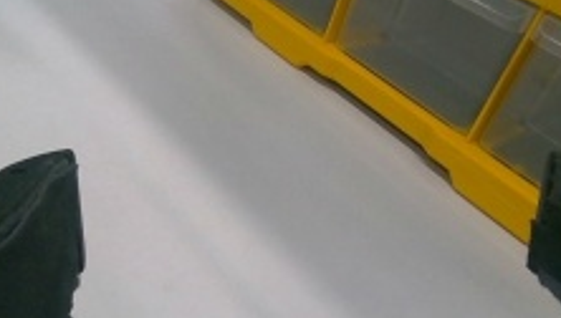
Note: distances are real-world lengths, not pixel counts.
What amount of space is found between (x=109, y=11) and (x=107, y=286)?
0.243 metres

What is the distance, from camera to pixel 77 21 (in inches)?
13.98

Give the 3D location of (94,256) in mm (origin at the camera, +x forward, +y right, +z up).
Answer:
(208, -71, -37)

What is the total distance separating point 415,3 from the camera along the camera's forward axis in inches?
12.66

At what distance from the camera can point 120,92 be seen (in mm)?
303

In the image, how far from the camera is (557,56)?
0.267 meters

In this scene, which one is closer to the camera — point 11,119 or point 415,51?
point 11,119

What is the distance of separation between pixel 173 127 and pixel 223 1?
201 millimetres

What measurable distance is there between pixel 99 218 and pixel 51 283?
14.8cm

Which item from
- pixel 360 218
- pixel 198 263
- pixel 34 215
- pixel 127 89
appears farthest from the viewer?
pixel 127 89

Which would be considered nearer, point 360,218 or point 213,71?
point 360,218

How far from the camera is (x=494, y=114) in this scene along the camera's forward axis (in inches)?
11.97

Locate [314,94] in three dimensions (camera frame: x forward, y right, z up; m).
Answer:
(0.368, 0.022, 0.043)

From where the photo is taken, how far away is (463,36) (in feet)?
1.001

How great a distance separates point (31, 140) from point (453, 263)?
207 millimetres

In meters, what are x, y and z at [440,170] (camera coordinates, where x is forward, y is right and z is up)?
(0.332, 0.095, -0.007)

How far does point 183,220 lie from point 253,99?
0.403 feet

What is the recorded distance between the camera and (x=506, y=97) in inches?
11.69

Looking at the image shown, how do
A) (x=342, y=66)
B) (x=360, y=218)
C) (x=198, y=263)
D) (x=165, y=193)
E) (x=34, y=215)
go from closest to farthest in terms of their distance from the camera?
1. (x=34, y=215)
2. (x=198, y=263)
3. (x=165, y=193)
4. (x=360, y=218)
5. (x=342, y=66)

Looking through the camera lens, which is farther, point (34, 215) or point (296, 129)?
point (296, 129)

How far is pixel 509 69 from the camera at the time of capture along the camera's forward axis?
28.8 cm

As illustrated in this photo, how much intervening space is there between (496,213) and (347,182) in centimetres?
8.3

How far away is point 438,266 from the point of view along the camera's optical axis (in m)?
0.262
